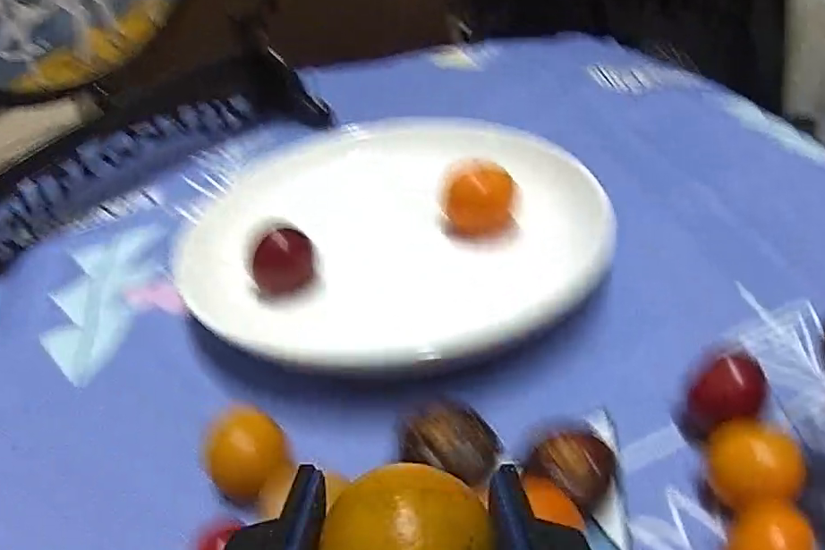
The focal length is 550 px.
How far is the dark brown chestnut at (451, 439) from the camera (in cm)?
21.6
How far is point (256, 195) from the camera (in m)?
0.371
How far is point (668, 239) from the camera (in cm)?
31.7
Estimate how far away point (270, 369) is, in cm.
27.7
